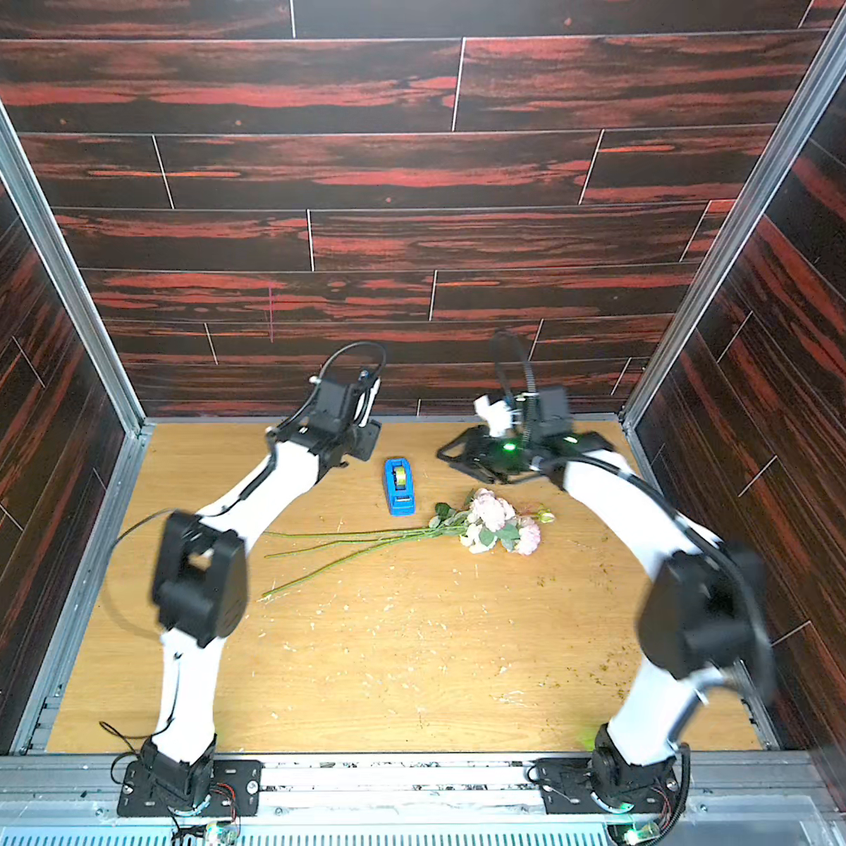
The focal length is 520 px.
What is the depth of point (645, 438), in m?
1.23
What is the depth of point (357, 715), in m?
0.82
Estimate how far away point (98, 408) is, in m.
1.11
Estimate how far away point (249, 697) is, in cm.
84.3
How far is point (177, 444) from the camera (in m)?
1.19
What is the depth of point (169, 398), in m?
1.21
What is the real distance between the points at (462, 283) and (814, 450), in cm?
60.1
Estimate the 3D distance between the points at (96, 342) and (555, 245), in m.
0.90
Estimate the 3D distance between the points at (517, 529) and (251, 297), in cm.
66.5
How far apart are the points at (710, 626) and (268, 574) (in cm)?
69.0
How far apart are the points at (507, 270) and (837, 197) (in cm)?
45.1
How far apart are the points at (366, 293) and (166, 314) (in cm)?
39.5
